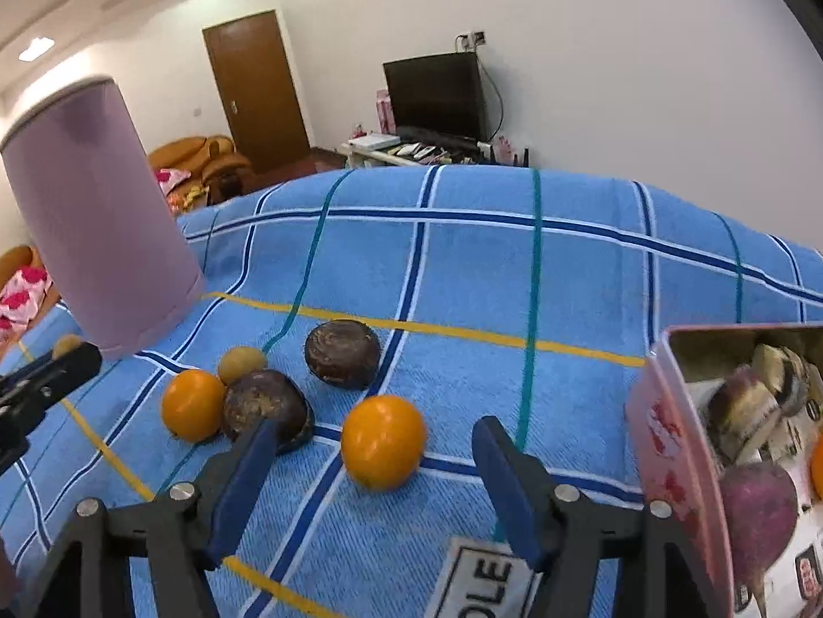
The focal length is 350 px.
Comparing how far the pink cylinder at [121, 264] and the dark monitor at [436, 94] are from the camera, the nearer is the pink cylinder.
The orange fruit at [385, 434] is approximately 33 millimeters in width.
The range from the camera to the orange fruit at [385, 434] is 129 millimeters.
